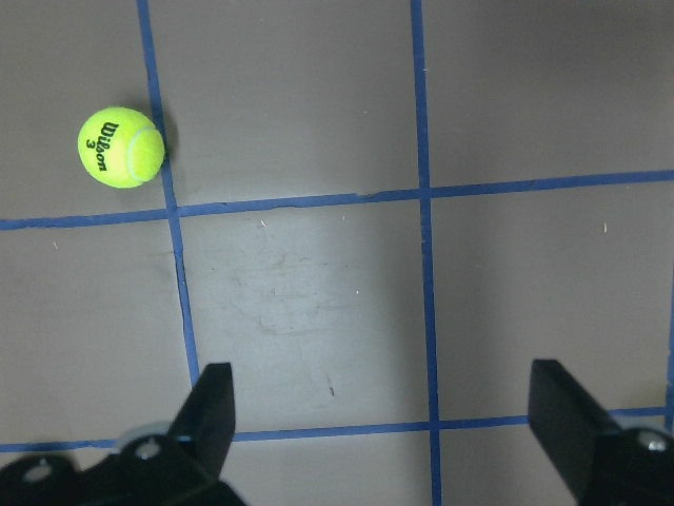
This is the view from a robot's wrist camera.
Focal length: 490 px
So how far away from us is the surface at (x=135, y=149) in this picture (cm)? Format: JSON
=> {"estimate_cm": 41}
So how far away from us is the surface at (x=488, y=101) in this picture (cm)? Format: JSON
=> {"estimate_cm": 45}
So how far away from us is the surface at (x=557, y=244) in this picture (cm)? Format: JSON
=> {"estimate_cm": 47}
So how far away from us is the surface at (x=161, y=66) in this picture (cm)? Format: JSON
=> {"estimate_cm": 45}
